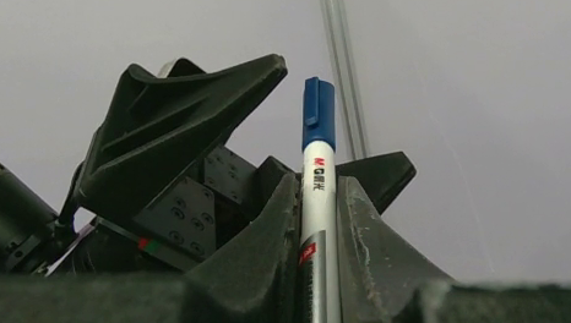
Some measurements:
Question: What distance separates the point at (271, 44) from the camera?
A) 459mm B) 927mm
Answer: B

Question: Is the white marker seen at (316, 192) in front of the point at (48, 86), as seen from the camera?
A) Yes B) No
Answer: A

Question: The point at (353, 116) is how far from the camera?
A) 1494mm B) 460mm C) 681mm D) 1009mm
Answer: D

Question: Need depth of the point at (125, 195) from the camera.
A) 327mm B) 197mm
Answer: B

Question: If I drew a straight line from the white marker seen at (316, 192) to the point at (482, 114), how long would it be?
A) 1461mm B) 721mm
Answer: B

